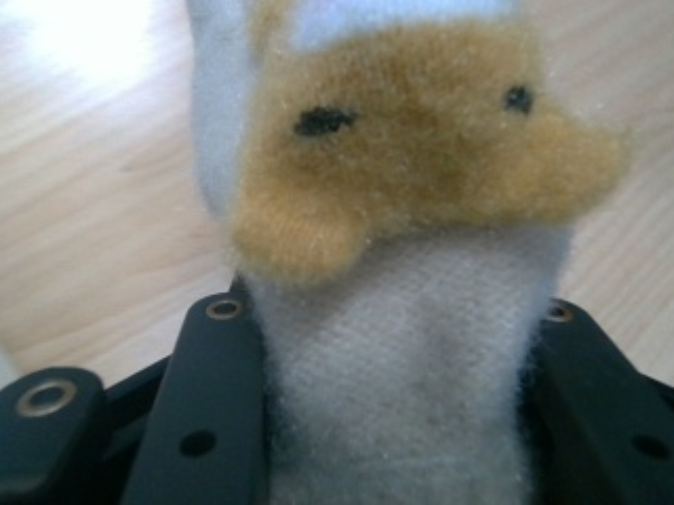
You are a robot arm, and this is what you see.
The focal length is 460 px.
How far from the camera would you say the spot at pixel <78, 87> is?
257 millimeters

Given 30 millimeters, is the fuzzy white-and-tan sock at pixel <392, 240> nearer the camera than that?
No

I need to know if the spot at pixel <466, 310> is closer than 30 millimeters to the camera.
No

